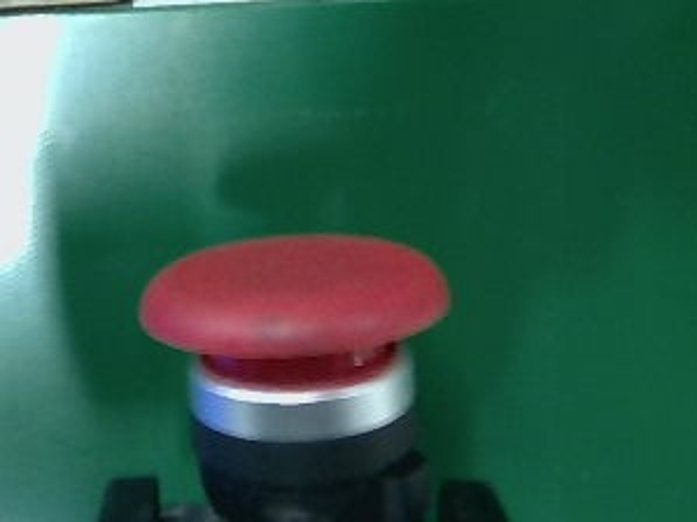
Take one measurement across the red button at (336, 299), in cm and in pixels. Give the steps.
Actual span ≈ 4.0 cm
Edge pixels: (143, 295), (448, 302)
Span in pixels = √((448 − 143)² + (302 − 295)²) = 305 px
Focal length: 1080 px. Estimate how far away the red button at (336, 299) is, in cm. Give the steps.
Depth = focal length × actual span ÷ span in pixels = 1080 × 4.0 ÷ 305 = 14.2 cm
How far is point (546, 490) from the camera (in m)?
0.19
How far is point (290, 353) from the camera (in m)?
0.13
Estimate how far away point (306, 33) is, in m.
0.17
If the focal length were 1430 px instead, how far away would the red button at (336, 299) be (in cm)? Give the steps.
Depth = focal length × actual span ÷ span in pixels = 1430 × 4.0 ÷ 305 = 18.8 cm
